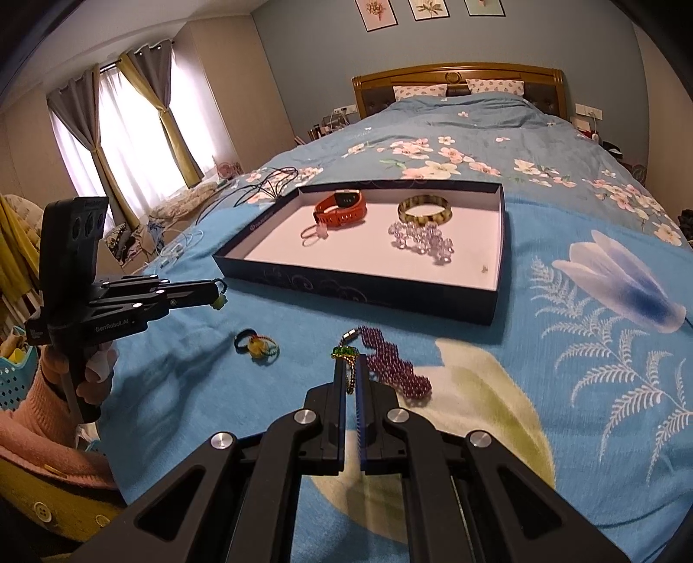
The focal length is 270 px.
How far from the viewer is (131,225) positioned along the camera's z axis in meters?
1.650

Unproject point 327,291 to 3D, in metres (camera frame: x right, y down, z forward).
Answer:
(-0.017, -0.007, 0.221)

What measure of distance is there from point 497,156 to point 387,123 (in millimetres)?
930

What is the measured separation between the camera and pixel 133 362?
23.1cm

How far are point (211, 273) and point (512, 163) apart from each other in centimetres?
81.9

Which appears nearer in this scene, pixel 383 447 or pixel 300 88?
pixel 383 447

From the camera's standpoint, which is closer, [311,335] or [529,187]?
[311,335]

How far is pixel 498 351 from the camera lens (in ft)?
0.479

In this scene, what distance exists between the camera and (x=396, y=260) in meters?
0.237

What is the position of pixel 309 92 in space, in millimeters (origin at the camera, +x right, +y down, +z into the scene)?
(-394, -2137, 2098)

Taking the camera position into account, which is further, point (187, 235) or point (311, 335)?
point (187, 235)

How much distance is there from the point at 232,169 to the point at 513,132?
2.403m

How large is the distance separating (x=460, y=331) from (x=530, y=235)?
0.468 feet

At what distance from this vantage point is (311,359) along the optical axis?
18.3 cm

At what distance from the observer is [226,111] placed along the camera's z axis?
1.834m

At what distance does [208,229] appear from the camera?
47.0 centimetres

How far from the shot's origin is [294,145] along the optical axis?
263.2 centimetres
